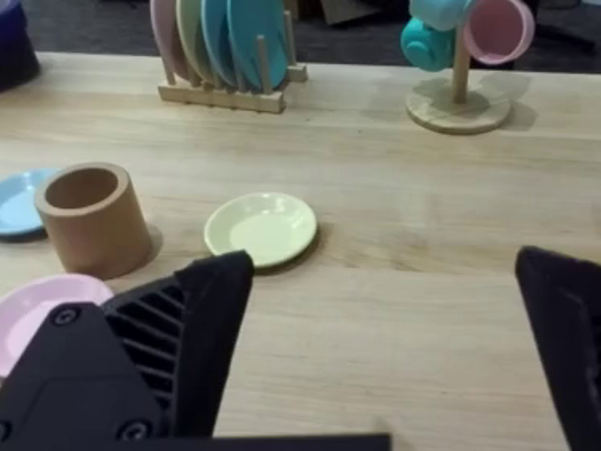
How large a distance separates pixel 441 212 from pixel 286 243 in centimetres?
12.1

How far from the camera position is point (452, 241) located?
1.359ft

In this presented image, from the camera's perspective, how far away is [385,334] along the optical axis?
0.357m

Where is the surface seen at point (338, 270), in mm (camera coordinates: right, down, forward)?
(27, 31, 402)

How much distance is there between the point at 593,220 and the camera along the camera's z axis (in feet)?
1.368

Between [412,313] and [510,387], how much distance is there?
7.6 cm

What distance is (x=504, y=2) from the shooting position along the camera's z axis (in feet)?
1.473

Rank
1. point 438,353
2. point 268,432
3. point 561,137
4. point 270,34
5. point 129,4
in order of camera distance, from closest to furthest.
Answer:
point 268,432 → point 438,353 → point 561,137 → point 270,34 → point 129,4

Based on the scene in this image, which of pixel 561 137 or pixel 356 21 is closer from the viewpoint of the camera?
pixel 561 137

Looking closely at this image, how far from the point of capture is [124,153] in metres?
0.536

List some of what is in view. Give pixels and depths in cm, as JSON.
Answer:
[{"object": "mug tree", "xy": [462, 34], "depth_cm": 47.7}, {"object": "plate rack", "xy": [223, 98], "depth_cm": 58.2}]

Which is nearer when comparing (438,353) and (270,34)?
(438,353)

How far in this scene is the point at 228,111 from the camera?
58.2 centimetres

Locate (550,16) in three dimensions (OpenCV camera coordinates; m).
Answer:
(1.262, -1.060, 2.822)

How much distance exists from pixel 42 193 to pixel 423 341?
25.9 cm

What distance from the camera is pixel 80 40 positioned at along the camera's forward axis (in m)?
2.934

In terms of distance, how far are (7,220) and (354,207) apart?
0.259m

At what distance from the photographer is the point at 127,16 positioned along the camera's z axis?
10.334 feet
